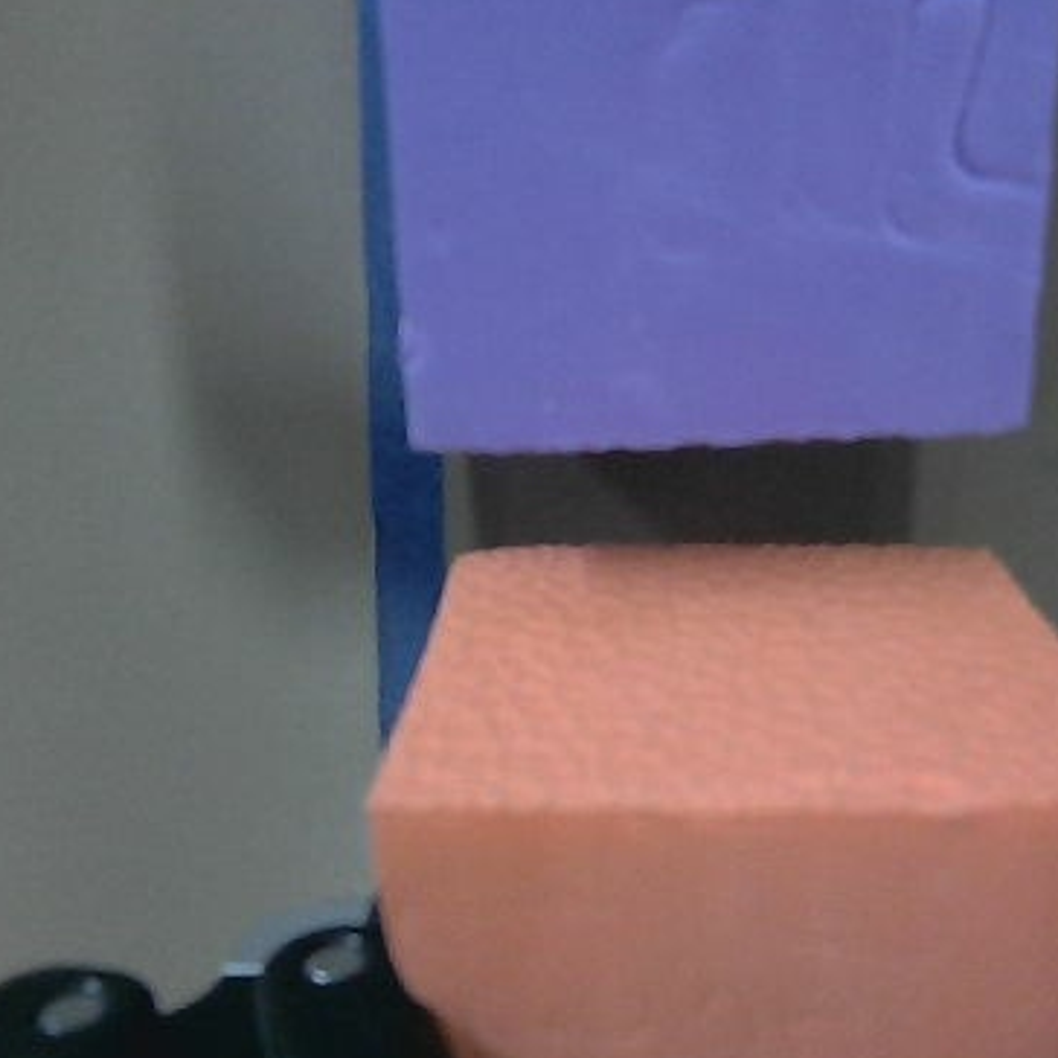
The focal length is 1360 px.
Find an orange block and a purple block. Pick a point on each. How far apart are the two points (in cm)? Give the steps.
Orange block: at (783, 861), depth ≈ 9.8 cm
Purple block: at (719, 53), depth ≈ 10.5 cm
Difference in the image plane ≈ 6.1 cm
Depth difference = 10.5 - 9.8 = 0.7 cm
Distance = sqrt(difference in the image plane^2 + depth difference^2) = sqrt(6.1^2 + 0.7^2) = 6.1 cm
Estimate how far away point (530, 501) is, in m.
0.188
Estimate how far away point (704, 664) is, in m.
0.120
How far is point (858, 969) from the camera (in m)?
0.100
